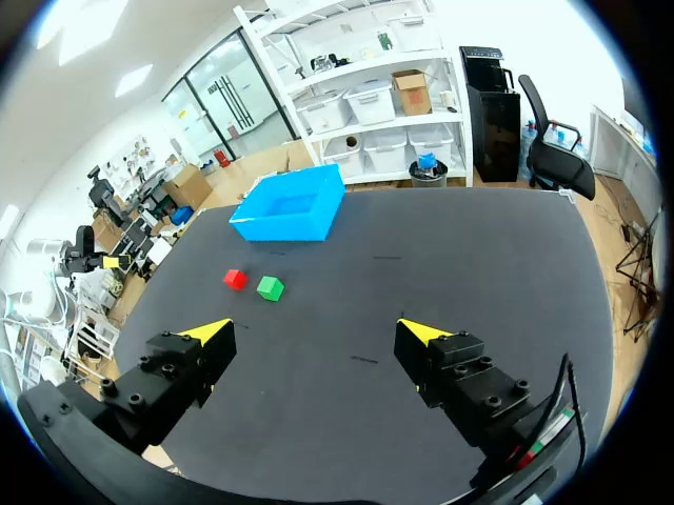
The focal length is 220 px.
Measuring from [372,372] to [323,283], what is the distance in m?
0.163

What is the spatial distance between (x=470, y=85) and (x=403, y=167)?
32.67 inches

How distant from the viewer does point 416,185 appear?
1260 mm

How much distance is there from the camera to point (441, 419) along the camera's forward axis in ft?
0.521

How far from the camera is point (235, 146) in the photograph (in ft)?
12.449

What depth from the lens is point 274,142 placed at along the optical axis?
11.582 feet

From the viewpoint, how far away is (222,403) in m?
0.256

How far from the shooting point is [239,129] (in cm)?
348.8

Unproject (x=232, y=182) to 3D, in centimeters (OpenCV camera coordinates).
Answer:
(-138.6, -95.1, 306.1)

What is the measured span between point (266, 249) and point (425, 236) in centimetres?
31.7

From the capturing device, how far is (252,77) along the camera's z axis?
2.638m

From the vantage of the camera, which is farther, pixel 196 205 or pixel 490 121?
pixel 196 205

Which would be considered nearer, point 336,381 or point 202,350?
point 202,350

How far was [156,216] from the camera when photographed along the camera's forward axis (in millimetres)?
3197

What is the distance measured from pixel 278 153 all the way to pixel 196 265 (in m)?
2.991

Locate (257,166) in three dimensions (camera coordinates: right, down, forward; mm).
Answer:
(-992, -1173, 3062)

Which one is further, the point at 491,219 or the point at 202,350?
the point at 491,219
